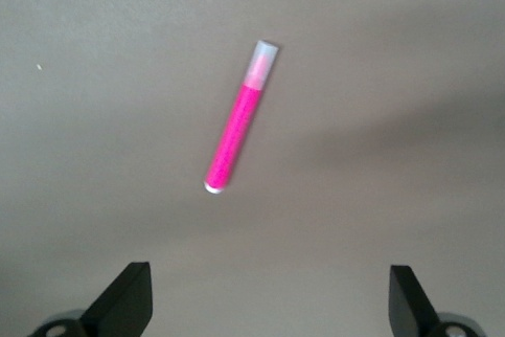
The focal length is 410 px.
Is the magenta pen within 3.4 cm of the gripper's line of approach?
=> nope
